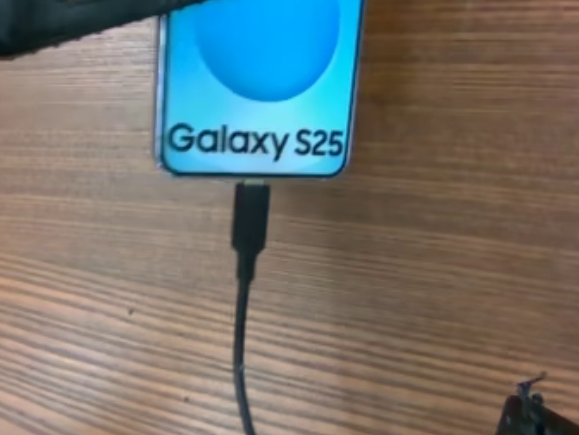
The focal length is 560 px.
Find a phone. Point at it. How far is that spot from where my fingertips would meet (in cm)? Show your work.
Where the fingertips would meet: at (225, 421), depth ~ 9.5 cm
Phone: at (257, 68), depth ~ 17.4 cm
Forward = object depth - fingertip depth = 17.4 - 9.5 = 7.9 cm
Right of the fingertips ~ 1.0 cm
Down from the fingertips ~ -8.1 cm
Distance = sqrt(forward**2 + right**2 + down**2) = sqrt(7.9**2 + 1.0**2 + (-8.1)**2) = 11.4 cm
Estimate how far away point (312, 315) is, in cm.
24.9
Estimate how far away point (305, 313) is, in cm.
25.0
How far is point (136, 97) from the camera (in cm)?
26.5
